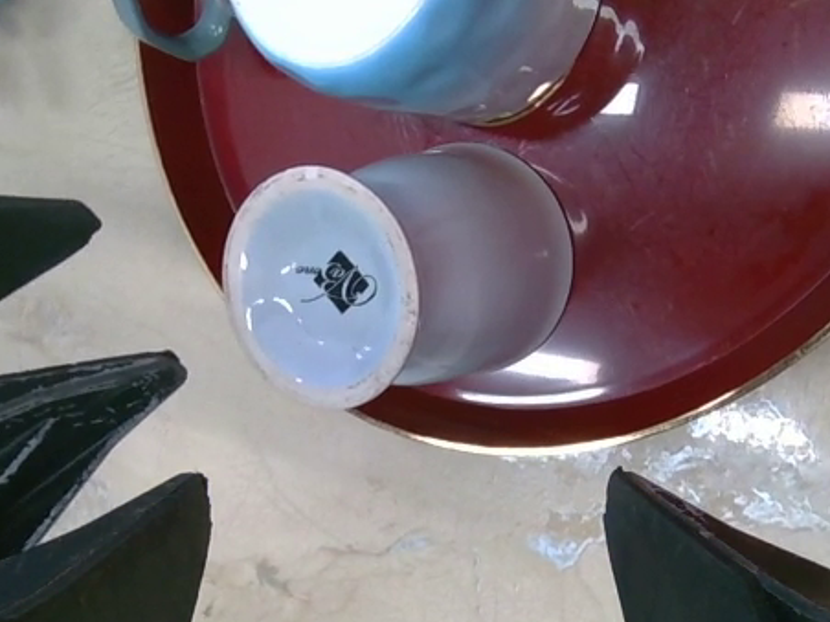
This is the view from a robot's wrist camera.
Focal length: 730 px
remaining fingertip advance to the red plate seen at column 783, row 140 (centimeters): 11.7
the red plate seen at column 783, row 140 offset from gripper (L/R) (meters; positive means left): -0.113
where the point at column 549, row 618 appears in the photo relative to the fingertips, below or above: below
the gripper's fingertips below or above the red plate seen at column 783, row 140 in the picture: below
